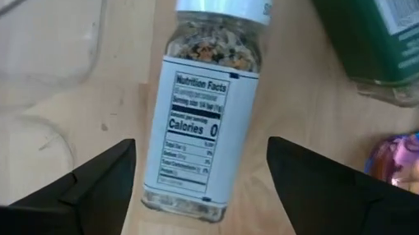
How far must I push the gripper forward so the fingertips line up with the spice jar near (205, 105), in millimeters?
6 mm.
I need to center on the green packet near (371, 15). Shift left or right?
Right.
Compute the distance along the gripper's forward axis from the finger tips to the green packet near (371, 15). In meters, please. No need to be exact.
0.01 m.
